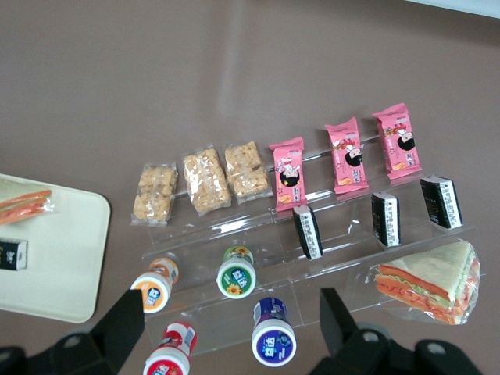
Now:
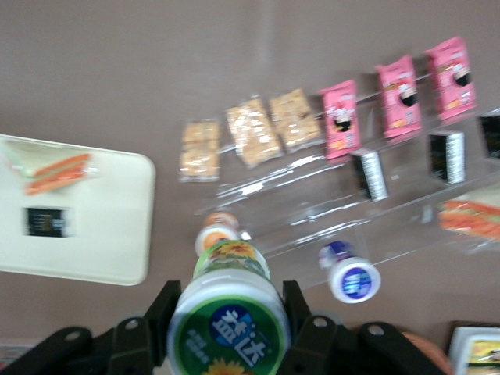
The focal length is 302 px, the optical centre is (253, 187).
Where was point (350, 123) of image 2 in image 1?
[296, 178]
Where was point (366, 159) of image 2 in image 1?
[304, 218]
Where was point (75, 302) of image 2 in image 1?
[20, 337]
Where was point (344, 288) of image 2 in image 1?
[263, 350]
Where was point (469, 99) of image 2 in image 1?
[413, 163]
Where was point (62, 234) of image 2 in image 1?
[15, 267]
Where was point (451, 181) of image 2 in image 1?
[389, 244]
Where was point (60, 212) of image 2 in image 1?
[17, 245]
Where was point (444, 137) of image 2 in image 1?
[383, 200]
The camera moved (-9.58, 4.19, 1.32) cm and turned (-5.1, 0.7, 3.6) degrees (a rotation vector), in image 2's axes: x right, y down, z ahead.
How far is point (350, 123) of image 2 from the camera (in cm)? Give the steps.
In image 1: (296, 178)
Lens distortion: small
Without the rotation = (296, 178) rotated by (5.1, -0.7, -3.6) degrees = (291, 148)
Parallax in x = 291 − 350 = -59 px
Pixels from centre = 291 − 253 = 38 px
Depth = (focal length × move right − pixels from centre × move ahead) ÷ parallax = (302 × (-9.58) − 38 × 1.32) ÷ (-59) = (-2893.16 − 50.16) ÷ (-59) = -2943.32 ÷ (-59) = 49.9 cm
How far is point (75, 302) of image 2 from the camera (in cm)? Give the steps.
In image 1: (20, 337)
Lens distortion: small
Without the rotation = (20, 337) rotated by (5.1, -0.7, -3.6) degrees = (33, 320)
Parallax in x = 33 − 75 = -42 px
Pixels from centre = 33 − 253 = -220 px
Depth = (focal length × move right − pixels from centre × move ahead) ÷ parallax = (302 × (-9.58) − (-220) × 1.32) ÷ (-42) = (-2893.16 − (-290.4)) ÷ (-42) = -2602.76 ÷ (-42) = 62.0 cm
